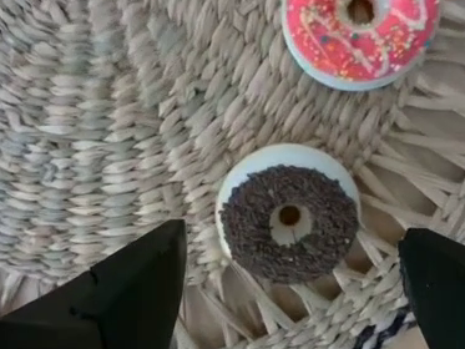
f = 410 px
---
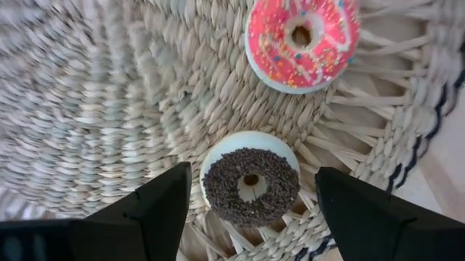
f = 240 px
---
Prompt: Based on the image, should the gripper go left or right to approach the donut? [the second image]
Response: right

